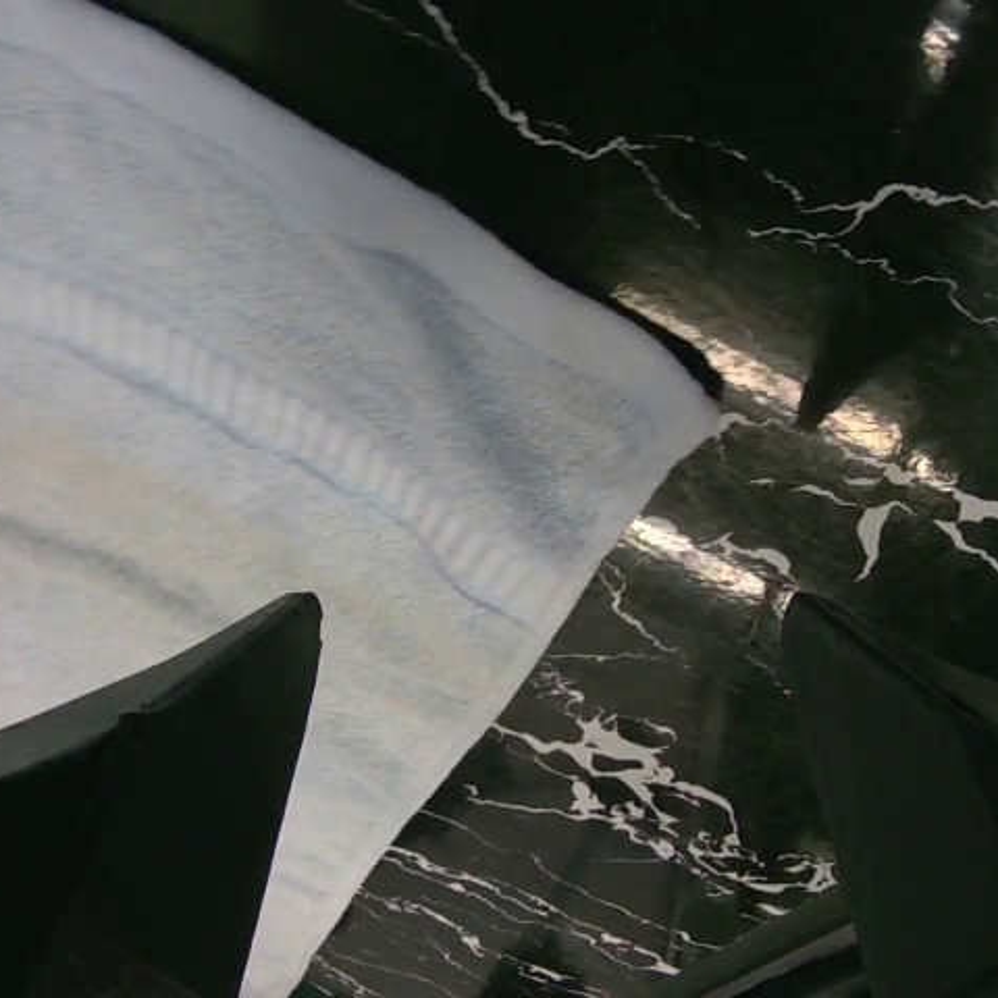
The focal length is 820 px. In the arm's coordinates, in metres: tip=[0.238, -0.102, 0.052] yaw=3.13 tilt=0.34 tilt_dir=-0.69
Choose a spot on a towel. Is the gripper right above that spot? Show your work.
Towel: pixel (211, 369)
Going straight down, the gripper lands at: (601, 483)
Offset right in the image ≈ -0.095 m
Offset up in the image ≈ 0.016 m
Image right, in the arm's axes = (cos(yaw), sin(yaw)) = (cos(3.13), sin(3.13)) = (-1.000, 0.012)
Image up, in the arm's axes = (-sin(yaw), cos(yaw)) = (-0.012, -1.000)
Move = offset right × image right + offset up × image up = -0.095 × (-1.000, 0.012) + 0.016 × (-0.012, -1.000) = (0.095, -0.017) m
Target = tip + move = (0.238, -0.102) + (0.095, -0.017) = (0.333, -0.119) m
Length of the move = √(0.095² + (-0.017)²) = 0.097 m
Lined up (within 0.02 m)? 0.097 ≥ 0.02, so no
